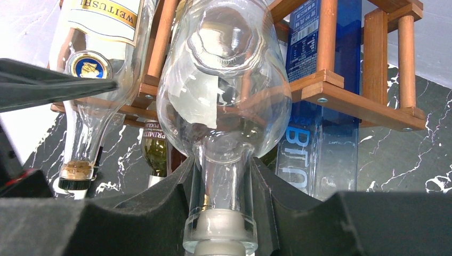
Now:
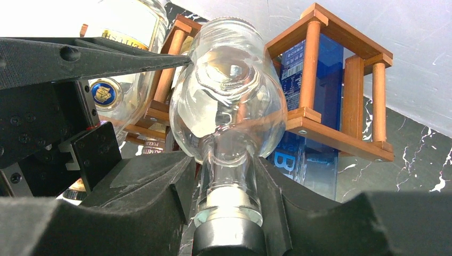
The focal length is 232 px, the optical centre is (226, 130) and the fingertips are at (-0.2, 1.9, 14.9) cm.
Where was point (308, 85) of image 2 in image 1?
[327, 43]
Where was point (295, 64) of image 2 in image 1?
[306, 25]
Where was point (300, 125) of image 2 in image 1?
[321, 92]
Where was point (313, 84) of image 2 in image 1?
[332, 42]
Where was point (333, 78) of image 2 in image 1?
[351, 39]
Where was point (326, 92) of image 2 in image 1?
[341, 57]
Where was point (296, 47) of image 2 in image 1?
[307, 5]
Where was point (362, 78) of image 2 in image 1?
[386, 36]
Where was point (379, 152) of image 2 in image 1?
[409, 119]
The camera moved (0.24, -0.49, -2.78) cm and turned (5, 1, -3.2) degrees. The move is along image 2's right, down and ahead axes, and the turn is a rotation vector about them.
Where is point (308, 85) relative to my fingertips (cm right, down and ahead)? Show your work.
In image 1: (327, 43)
Lens distortion: small
Without the rotation = (327, 43) rotated by (-5, -1, 3.2) degrees = (324, 71)
Shift in x = 324 - 308 = 16 px
Pixels from centre = 324 - 226 = 98 px
Depth = (focal length × move right - pixels from centre × move ahead) / shift = (232 × 0.24 - 98 × (-2.78)) / 16 = (55.68 - (-272.44)) / 16 = 328.12 / 16 = 20.5 cm
Right of the camera = (x - centre x) × depth / focal length = (308 - 226) × 20.5 / 232 = 7.2 cm
Down from the camera = (y - centre y) × depth / focal length = (85 - 130) × 20.5 / 232 = -4.0 cm
From the fingertips = (right, down, depth) - fingertips = (7.2, -4.0, 20.5) - (-0.2, 1.9, 14.9) = (7.4, -5.9, 5.6) cm
Between the fingers? no
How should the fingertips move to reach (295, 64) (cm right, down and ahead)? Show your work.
In image 1: (306, 25)
Lens distortion: small
Without the rotation = (306, 25) rotated by (-5, -1, 3.2) degrees = (304, 53)
Shift in y = 53 - 64 = -11 px
Pixels from centre = 53 - 130 = -77 px
Depth = (focal length × move down - pixels from centre × move ahead) / shift = (232 × (-0.49) - (-77) × (-2.78)) / (-11) = (-113.68 - 214.06) / (-11) = -327.74 / (-11) = 29.8 cm
Right of the camera = (x - centre x) × depth / focal length = (295 - 226) × 29.8 / 232 = 8.9 cm
Down from the camera = (y - centre y) × depth / focal length = (64 - 130) × 29.8 / 232 = -8.5 cm
From the fingertips = (right, down, depth) - fingertips = (8.9, -8.5, 29.8) - (-0.2, 1.9, 14.9) = (9.1, -10.4, 14.9) cm
Between the fingers? no
